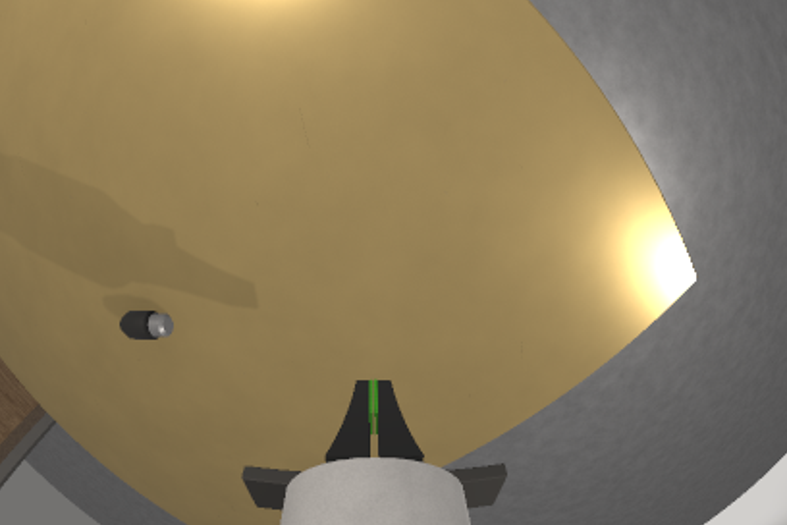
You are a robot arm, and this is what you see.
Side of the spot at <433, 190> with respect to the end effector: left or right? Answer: right
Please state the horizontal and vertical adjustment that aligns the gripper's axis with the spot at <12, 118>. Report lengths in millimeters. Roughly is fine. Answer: left: 285mm, up: 151mm
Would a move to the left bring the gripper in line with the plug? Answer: yep
